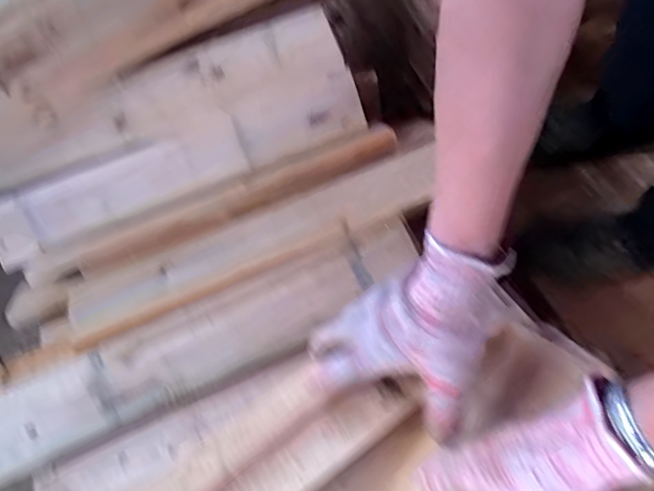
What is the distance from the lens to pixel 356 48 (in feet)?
2.973

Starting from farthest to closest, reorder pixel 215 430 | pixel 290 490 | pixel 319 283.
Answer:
pixel 319 283 > pixel 215 430 > pixel 290 490

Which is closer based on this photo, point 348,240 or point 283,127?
point 348,240

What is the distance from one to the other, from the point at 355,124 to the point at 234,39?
0.181 metres

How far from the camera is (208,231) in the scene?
2.095 feet

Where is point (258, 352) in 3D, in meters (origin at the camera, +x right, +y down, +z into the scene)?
(-0.069, 0.107, 0.506)

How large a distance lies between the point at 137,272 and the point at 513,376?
0.429 m

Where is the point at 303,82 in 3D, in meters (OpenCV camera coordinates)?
(-0.029, -0.197, 0.615)

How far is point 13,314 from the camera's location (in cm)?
60.8

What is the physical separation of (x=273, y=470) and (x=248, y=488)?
0.025m

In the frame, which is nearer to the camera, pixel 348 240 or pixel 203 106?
pixel 348 240

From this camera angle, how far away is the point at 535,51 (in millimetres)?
308

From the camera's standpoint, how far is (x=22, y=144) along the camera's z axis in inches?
24.12

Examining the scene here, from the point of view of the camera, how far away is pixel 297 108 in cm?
63.0

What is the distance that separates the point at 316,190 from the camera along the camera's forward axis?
0.618 meters

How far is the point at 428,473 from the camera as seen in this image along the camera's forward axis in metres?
0.366

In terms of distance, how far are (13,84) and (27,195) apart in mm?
130

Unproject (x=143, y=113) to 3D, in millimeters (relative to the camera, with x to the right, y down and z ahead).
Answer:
(-220, -157, 599)

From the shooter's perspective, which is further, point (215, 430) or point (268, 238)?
point (268, 238)

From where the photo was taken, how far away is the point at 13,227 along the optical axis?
0.620 meters

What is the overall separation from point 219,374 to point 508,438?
279mm

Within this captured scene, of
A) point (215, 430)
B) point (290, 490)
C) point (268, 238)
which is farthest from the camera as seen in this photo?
point (268, 238)

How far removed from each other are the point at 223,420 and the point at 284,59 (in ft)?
1.335
